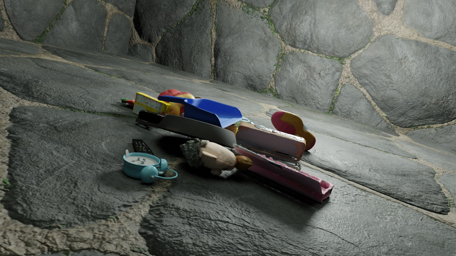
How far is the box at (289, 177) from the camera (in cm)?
81.3
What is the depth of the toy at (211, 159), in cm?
77.7
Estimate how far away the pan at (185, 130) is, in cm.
94.7
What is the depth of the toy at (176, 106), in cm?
119.8
